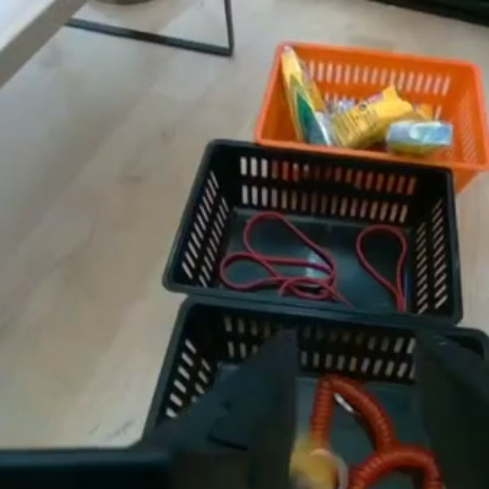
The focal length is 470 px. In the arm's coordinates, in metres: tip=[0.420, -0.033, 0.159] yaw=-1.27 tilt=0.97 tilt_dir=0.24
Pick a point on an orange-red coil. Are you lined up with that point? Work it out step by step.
Orange-red coil: at (387, 449)
Where the gripper would land if it went straight down: (306, 475)
Gap right in the picture ≈ 0.040 m
Gap up in the picture ≈ 0.014 m
Picture right, in the arm's axes = (cos(yaw), sin(yaw)) = (cos(-1.27), sin(-1.27)) = (0.296, -0.955)
Picture up, in the arm's axes = (-sin(yaw), cos(yaw)) = (0.955, 0.296)
Move = gap right · picture right + gap up · picture up = 0.040 · (0.296, -0.955) + 0.014 · (0.955, 0.296) = (0.025, -0.034) m
Target = tip + move = (0.420, -0.033) + (0.025, -0.034) = (0.445, -0.067) m
Length of the move = √(0.025² + (-0.034)²) = 0.042 m
Lined up (within 0.02 m)? 0.042 ≥ 0.02, so no
